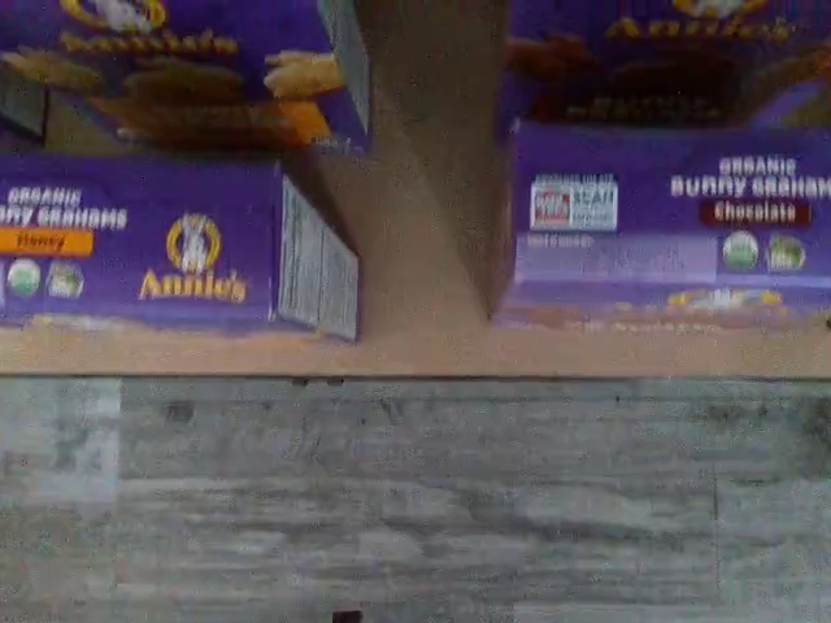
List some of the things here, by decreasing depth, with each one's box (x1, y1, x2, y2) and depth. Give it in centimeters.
purple cracker box: [0, 0, 370, 152]; 32.7 cm
purple cracker box: [499, 0, 831, 135]; 31.9 cm
purple cracker box: [0, 154, 358, 340]; 23.2 cm
purple cracker box: [495, 123, 831, 330]; 22.4 cm

